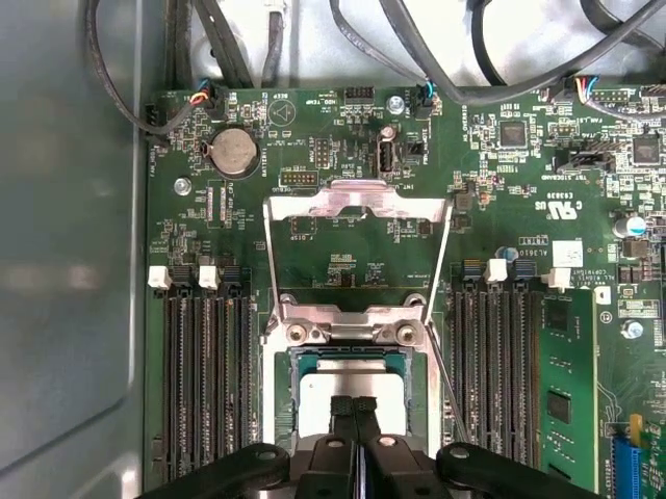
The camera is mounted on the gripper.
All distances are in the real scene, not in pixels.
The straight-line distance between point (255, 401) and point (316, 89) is 140 mm.
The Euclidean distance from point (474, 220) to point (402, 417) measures 88 mm.
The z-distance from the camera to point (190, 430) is 177 mm.
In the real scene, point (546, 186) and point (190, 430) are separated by 188 mm, point to point.
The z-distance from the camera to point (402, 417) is 166 mm.
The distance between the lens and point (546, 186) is 180 mm.
